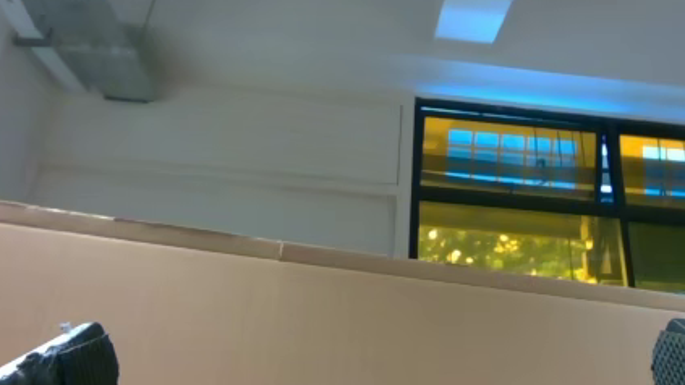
Is the surface at (595, 298) nearer to the camera than the surface at (159, 36), or the other way round?
Answer:
surface at (595, 298)
What's the distance from my viewpoint to the surface at (510, 193) (m)? Roughly is fine. Number only.
Answer:
2.60
Please compare the surface at (15, 181) and the surface at (421, 366) and say which is nearer to the camera.
Answer:
surface at (421, 366)
how far is the surface at (421, 366) from the surface at (510, 193) in real life
Answer in m. Roughly is fine. Number only.
Answer:
1.91
Would you say the surface at (455, 267) sits under 0.69 m away from the camera? Write 1 for yes and 0 for no.
Answer:
0
